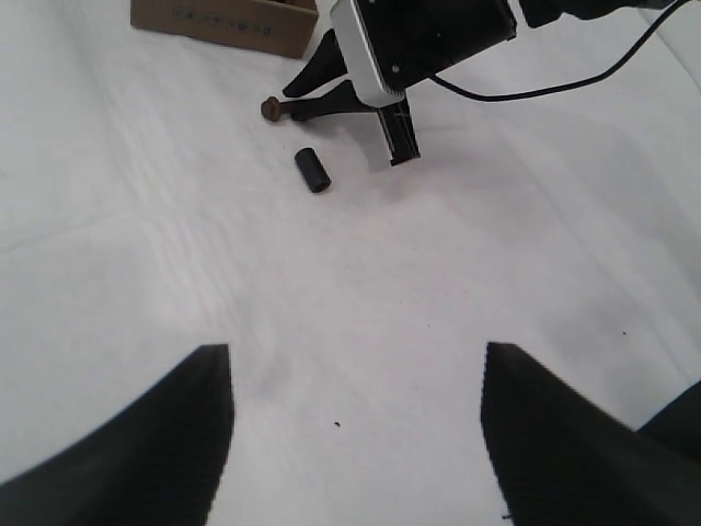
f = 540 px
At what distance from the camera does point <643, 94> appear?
711 mm.

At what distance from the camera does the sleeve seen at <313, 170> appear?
434 mm.

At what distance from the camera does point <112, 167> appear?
388 mm.

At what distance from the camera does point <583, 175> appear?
585 mm.

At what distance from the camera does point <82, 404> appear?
311 mm.

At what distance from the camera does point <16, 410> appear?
299 mm.

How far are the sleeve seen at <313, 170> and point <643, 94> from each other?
513 mm.

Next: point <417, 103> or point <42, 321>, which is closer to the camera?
Point <42, 321>.

